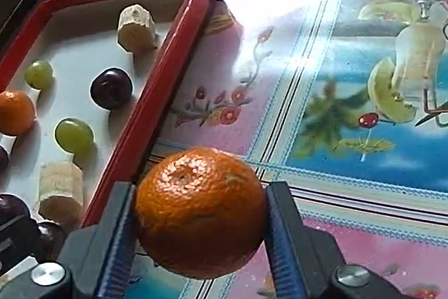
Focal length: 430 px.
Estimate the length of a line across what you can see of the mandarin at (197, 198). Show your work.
Physical span: about 3.5 cm
Endpoints: (187, 150), (215, 278)
Span in the image = sqrt((215 - 187)^2 + (278 - 150)^2) = 131 px
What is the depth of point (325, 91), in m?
0.215
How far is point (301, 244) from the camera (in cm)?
8.9
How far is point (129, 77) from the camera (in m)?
0.296
